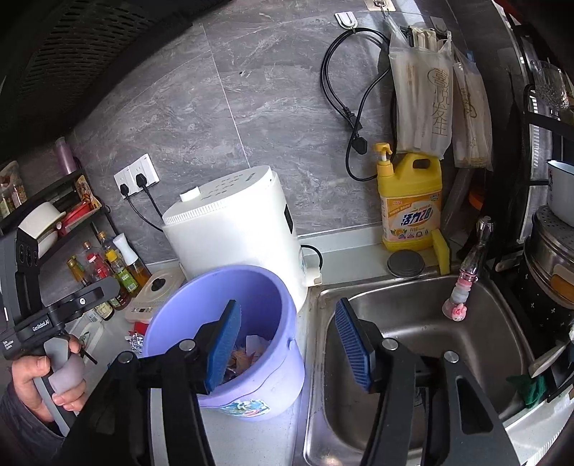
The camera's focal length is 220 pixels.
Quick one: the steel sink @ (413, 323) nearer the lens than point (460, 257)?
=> nope
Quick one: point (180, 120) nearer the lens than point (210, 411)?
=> nope
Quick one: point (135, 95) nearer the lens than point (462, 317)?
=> nope
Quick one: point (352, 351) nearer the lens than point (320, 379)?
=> yep
